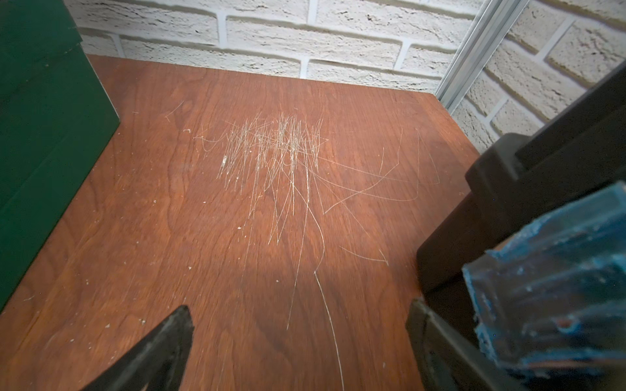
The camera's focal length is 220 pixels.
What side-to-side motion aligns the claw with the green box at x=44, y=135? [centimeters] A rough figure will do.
left 19 cm

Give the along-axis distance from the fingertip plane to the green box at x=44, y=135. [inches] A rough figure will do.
4 in

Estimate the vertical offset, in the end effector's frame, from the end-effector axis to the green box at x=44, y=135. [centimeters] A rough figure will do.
up 5 cm

